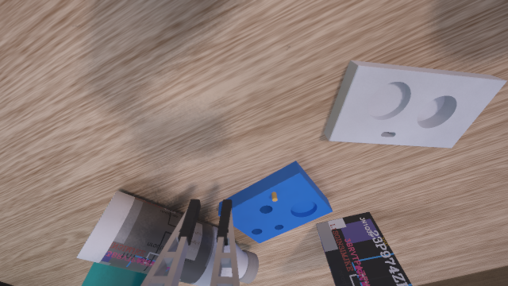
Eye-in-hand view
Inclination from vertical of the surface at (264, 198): 90 degrees
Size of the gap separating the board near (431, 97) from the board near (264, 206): 0.033 m
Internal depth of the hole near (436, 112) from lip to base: 0.010 m
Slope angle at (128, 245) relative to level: 40 degrees
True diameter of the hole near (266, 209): 0.012 m
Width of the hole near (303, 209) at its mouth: 0.025 m
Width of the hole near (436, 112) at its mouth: 0.025 m
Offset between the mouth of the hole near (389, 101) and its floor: 0.005 m
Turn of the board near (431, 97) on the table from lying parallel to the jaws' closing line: 5 degrees
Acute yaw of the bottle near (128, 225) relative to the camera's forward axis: 47 degrees
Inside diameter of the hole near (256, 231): 0.011 m
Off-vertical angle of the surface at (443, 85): 90 degrees
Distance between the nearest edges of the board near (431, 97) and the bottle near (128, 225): 0.136 m
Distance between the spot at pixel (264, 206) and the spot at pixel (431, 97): 0.153 m
